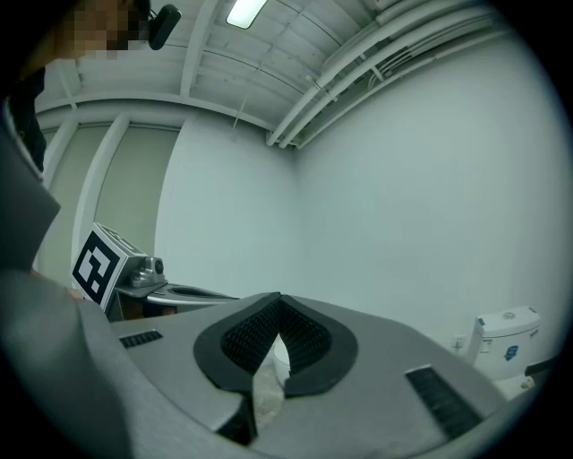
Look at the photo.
distance camera to the point at (242, 281) (millimetres): 1116
distance from camera to the point at (164, 252) (millimetres): 815
the point at (239, 254) range from camera (millimetres): 1150
camera-to-point at (240, 178) distance (millimetres): 1278
the point at (164, 252) distance from the point at (239, 254) (millimetres): 614
depth order the point at (307, 146) vs the point at (382, 125) - farther: point at (307, 146)
